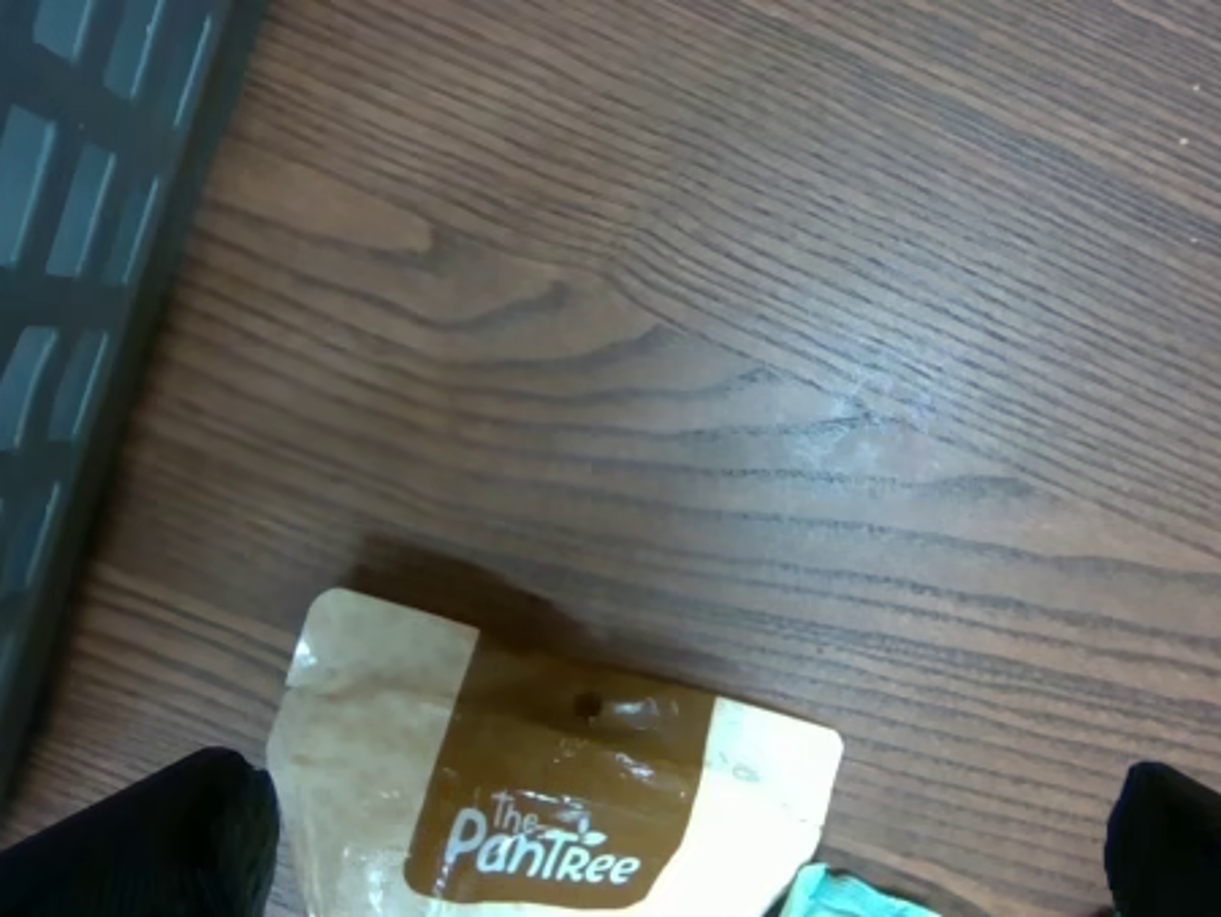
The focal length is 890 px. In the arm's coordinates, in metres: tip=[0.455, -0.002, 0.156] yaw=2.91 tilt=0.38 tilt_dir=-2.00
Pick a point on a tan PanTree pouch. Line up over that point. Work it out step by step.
Tan PanTree pouch: pixel (554, 812)
Where the gripper would land: (634, 562)
Error right in the image ≈ -0.021 m
Error up in the image ≈ -0.060 m
Image right, in the arm's axes = (cos(yaw), sin(yaw)) = (cos(2.91), sin(2.91)) = (-0.973, 0.230)
Image up, in the arm's axes = (-sin(yaw), cos(yaw)) = (-0.230, -0.973)
Move = error right × image right + error up × image up = -0.021 × (-0.973, 0.230) + (-0.060) × (-0.230, -0.973) = (0.034, 0.054) m
Target = tip + move = (0.455, -0.002) + (0.034, 0.054) = (0.489, 0.052) m
Distance to move = √(0.034² + 0.054²) = 0.064 m
Lined up already (within 0.02 m)? 0.064 ≥ 0.02, so no
